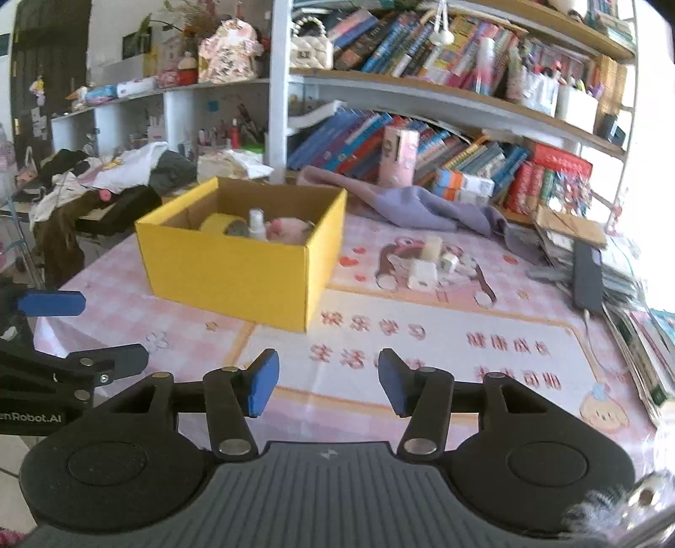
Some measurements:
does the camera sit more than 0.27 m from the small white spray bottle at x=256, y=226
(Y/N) Y.
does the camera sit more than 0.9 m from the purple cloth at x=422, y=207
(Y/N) N.
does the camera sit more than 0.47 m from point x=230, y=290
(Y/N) N.
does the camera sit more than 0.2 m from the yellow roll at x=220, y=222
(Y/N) Y.
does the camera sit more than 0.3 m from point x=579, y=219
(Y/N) Y.
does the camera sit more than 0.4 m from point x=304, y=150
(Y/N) Y.
